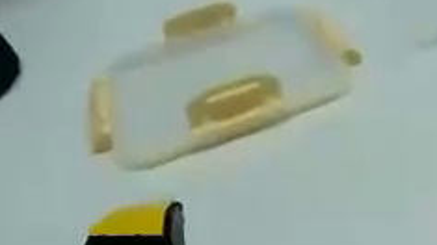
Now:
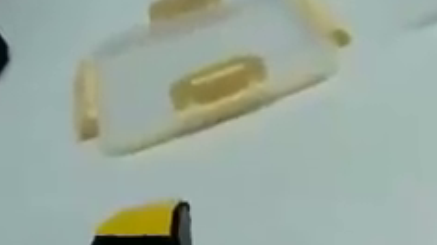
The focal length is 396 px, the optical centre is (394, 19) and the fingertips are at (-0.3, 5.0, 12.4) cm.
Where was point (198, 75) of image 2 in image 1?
[213, 92]
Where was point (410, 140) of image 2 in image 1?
[421, 158]
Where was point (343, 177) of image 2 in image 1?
[355, 194]
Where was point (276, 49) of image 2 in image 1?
[290, 67]
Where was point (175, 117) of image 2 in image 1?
[191, 134]
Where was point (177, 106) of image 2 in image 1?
[193, 123]
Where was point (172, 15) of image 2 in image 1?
[187, 32]
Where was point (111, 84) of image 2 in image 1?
[126, 100]
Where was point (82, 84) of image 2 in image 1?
[95, 99]
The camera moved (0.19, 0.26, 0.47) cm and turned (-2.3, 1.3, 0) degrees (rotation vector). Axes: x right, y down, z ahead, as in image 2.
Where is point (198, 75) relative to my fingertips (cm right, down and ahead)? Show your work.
Same point in image 1: (213, 92)
Lens distortion: too large to triangulate
Depth by eye ≈ 20.1 cm
Right of the camera ≈ -11.0 cm
Down from the camera ≈ 3.1 cm
Offset = (right, down, depth) − fingertips = (-11.0, 3.1, 20.1) − (-0.3, 5.0, 12.4) = (-10.7, -1.9, 7.7) cm
Between the fingers? no
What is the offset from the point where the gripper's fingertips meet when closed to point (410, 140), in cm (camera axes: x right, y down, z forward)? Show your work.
Same point in image 1: (421, 158)
Lens distortion: small
Corrected for the turn = (421, 158) rotated by (2.3, -1.3, 0) degrees = (412, 140)
Shift in x = 412 − 410 = 2 px, too small to triangulate
Depth by eye ≈ 22.4 cm
Right of the camera ≈ 0.9 cm
Down from the camera ≈ 7.1 cm
Offset = (right, down, depth) − fingertips = (0.9, 7.1, 22.4) − (-0.3, 5.0, 12.4) = (1.2, 2.1, 10.0) cm
Between the fingers? no
